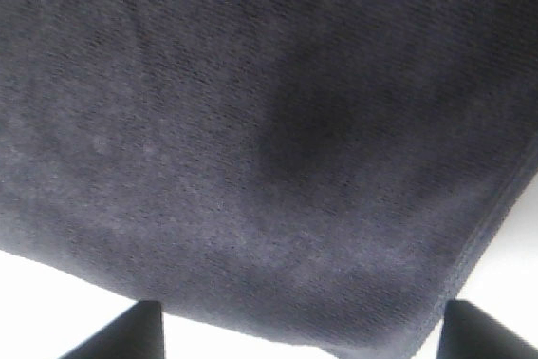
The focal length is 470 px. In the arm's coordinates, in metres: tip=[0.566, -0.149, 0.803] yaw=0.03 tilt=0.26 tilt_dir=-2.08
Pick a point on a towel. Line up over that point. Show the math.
Towel: pixel (283, 171)
Spot straight below the gripper: (320, 213)
Error right in the picture ≈ -0.014 m
Error up in the picture ≈ 0.015 m
Picture right, in the arm's axes = (cos(yaw), sin(yaw)) = (cos(0.03), sin(0.03)) = (1.000, 0.030)
Picture up, in the arm's axes = (-sin(yaw), cos(yaw)) = (-0.030, 1.000)
Move = error right × picture right + error up × picture up = -0.014 × (1.000, 0.030) + 0.015 × (-0.030, 1.000) = (-0.014, 0.015) m
Goal = tip + move = (0.566, -0.149) + (-0.014, 0.015) = (0.552, -0.134) m
Distance to move = √((-0.014)² + 0.015²) = 0.021 m
Already lined up (within 0.02 m)? 0.021 ≥ 0.02, so no
